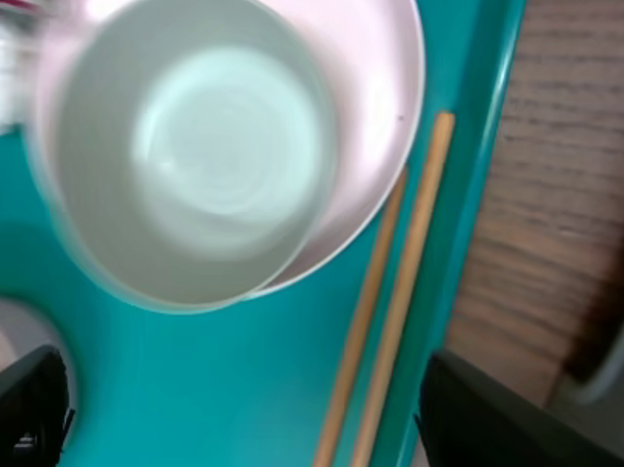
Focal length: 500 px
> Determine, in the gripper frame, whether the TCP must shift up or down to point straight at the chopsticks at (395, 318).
Down
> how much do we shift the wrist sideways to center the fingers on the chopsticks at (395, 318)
6.2 centimeters to the right
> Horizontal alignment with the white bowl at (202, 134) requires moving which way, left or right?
Left
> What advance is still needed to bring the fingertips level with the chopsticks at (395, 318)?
9.1 centimeters
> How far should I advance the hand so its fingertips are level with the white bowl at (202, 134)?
15.3 centimeters
